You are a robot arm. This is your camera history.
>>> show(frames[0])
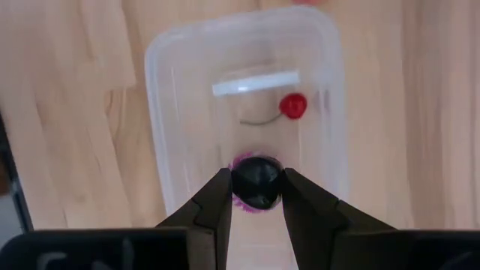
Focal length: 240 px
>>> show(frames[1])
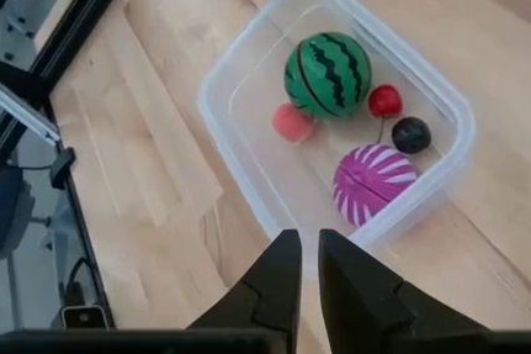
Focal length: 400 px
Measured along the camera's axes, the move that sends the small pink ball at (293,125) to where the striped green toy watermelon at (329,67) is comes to 2.1 cm to the right, 3.1 cm up and 5.0 cm back.
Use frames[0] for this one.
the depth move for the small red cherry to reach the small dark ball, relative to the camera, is closer
